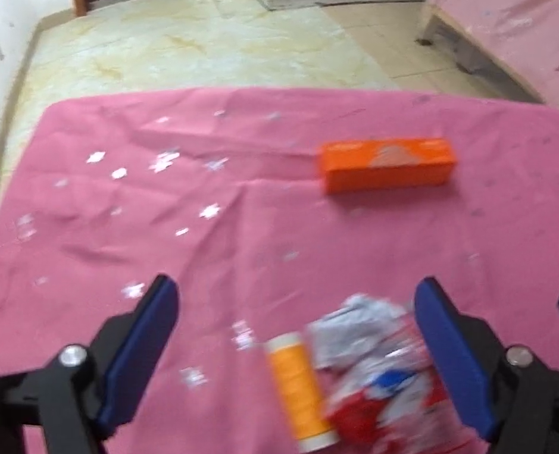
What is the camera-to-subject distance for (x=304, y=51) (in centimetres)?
164.6

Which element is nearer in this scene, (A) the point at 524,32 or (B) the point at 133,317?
(B) the point at 133,317

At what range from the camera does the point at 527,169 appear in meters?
0.252

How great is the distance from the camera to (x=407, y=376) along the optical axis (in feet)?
0.455

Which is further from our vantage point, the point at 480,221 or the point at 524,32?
the point at 524,32

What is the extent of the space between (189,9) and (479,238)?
2.244m

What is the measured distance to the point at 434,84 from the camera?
1555mm

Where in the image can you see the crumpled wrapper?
(385, 387)

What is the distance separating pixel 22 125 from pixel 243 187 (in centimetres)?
167.6

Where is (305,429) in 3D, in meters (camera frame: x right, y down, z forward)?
(0.011, 0.090, 0.145)

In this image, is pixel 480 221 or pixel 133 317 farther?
pixel 480 221

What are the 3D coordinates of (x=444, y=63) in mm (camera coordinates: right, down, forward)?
(877, -851, 1661)

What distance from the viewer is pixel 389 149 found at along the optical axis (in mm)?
224

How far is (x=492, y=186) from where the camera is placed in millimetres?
242

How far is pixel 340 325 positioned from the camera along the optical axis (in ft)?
0.546

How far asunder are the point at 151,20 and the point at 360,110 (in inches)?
82.06

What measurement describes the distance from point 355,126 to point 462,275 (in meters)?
0.137

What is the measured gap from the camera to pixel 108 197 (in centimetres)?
22.6
